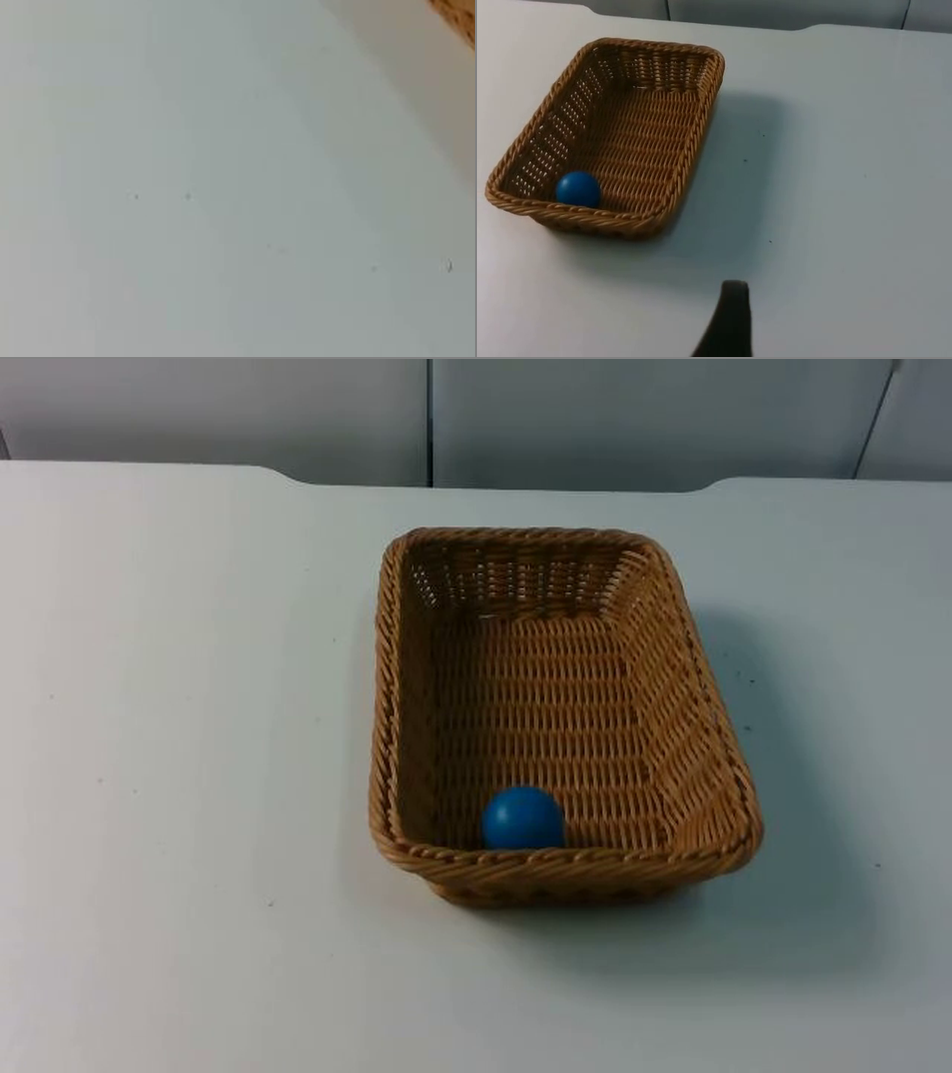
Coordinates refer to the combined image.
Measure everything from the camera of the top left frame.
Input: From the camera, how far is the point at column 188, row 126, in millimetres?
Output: 512 millimetres
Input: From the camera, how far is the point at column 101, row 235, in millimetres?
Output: 466 millimetres
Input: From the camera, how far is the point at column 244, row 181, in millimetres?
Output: 489 millimetres
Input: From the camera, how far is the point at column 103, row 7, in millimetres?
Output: 567 millimetres
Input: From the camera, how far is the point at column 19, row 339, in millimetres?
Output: 431 millimetres
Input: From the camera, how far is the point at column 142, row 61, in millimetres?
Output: 540 millimetres
